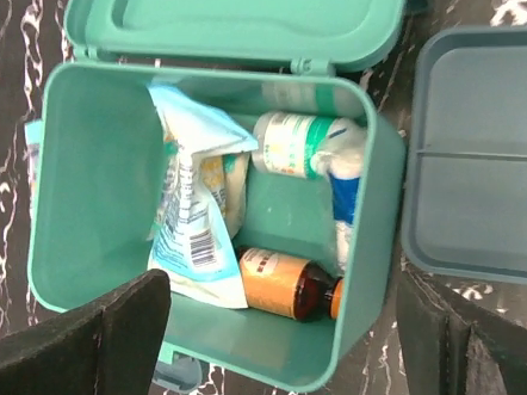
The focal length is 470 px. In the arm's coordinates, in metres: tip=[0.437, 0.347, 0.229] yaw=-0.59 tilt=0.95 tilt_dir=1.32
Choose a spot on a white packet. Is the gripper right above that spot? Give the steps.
White packet: pixel (191, 250)
Where the gripper would land: (358, 260)
Gap right in the picture ≈ -0.129 m
Gap up in the picture ≈ 0.000 m
Picture right, in the arm's axes = (cos(yaw), sin(yaw)) = (cos(-0.59), sin(-0.59)) = (0.831, -0.556)
Picture up, in the arm's axes = (-sin(yaw), cos(yaw)) = (0.556, 0.831)
Move = gap right * picture right + gap up * picture up = -0.129 * (0.831, -0.556) + 0.000 * (0.556, 0.831) = (-0.107, 0.072) m
Goal = tip + move = (0.437, 0.347) + (-0.107, 0.072) = (0.330, 0.419) m
Length of the move = sqrt((-0.107)^2 + 0.072^2) = 0.129 m
Lined up (within 0.02 m)? 0.129 >= 0.02, so no
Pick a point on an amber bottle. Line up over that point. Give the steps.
Amber bottle: pixel (286, 285)
Where the gripper would land: (358, 260)
Gap right in the picture ≈ -0.074 m
Gap up in the picture ≈ -0.024 m
Picture right, in the arm's axes = (cos(yaw), sin(yaw)) = (cos(-0.59), sin(-0.59)) = (0.831, -0.556)
Picture up, in the arm's axes = (-sin(yaw), cos(yaw)) = (0.556, 0.831)
Move = gap right * picture right + gap up * picture up = -0.074 * (0.831, -0.556) + (-0.024) * (0.556, 0.831) = (-0.075, 0.021) m
Goal = tip + move = (0.437, 0.347) + (-0.075, 0.021) = (0.362, 0.368) m
Length of the move = sqrt((-0.075)^2 + 0.021^2) = 0.078 m
Lined up to begin with (within 0.02 m)? 0.078 >= 0.02, so no
